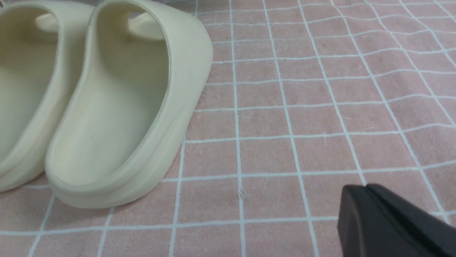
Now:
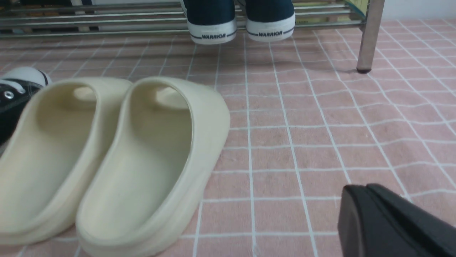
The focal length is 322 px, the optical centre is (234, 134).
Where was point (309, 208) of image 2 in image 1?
[298, 147]
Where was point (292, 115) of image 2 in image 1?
[281, 45]
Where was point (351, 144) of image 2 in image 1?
[343, 77]
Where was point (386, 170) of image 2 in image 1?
[379, 104]
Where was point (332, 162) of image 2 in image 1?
[322, 97]
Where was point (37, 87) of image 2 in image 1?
out of view
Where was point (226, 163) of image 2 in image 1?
[209, 101]
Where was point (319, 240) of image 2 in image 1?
[307, 180]
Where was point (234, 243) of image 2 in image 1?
[219, 184]
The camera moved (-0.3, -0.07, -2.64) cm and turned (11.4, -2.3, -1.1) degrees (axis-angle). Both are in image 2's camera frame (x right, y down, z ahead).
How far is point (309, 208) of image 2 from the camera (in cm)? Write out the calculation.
Match in image 1: (298, 147)
Lens distortion: small
With the camera's turn undone = (298, 147) rotated by (-11.4, 2.3, 1.1) degrees = (313, 214)
Shift in y = 214 - 208 = 6 px, too small to triangulate
Depth ≈ 29.6 cm
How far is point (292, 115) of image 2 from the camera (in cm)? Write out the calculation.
Match in image 1: (281, 45)
Lens distortion: small
With the camera's turn undone = (281, 45) rotated by (-11.4, 2.3, 1.1) degrees = (294, 112)
Shift in y = 112 - 115 = -3 px, too small to triangulate
Depth ≈ 42.3 cm
